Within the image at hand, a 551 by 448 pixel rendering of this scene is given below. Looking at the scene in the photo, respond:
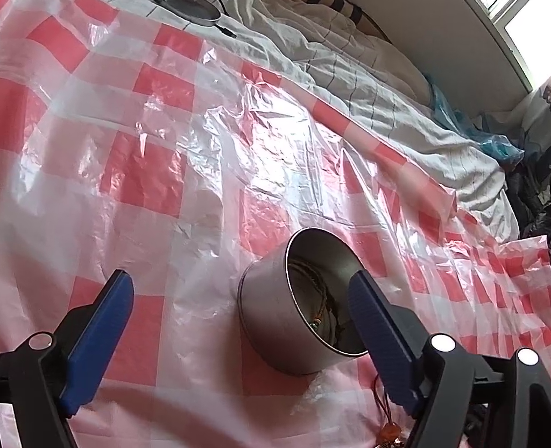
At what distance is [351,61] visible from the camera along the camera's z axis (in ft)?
2.313

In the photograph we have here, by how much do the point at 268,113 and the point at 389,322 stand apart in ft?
1.016

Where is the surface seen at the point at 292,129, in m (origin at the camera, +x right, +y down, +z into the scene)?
(0.021, -0.109, 0.374)

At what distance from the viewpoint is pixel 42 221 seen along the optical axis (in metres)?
0.149

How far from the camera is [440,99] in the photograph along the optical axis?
0.934 metres

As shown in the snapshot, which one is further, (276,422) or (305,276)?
(305,276)

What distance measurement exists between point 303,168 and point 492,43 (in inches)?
44.93

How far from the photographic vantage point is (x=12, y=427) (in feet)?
0.321

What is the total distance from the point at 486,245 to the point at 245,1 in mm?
747

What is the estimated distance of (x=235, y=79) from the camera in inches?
13.85

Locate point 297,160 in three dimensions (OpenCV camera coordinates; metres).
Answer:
(0.025, -0.068, 0.353)

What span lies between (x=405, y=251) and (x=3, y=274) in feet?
1.362

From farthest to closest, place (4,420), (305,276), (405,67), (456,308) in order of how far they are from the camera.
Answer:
(405,67), (456,308), (305,276), (4,420)

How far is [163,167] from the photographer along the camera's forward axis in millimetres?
222

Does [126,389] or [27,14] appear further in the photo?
[27,14]

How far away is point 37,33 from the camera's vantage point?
19.0 centimetres

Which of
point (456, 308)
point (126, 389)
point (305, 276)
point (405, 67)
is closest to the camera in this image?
point (126, 389)

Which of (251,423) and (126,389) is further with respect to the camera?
(251,423)

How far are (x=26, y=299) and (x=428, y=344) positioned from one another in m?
0.176

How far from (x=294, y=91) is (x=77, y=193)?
32.5cm

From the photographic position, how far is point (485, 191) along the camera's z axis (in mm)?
829

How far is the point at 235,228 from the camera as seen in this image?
0.812 ft

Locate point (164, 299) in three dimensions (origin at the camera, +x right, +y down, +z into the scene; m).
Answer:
(-0.063, 0.045, 0.183)
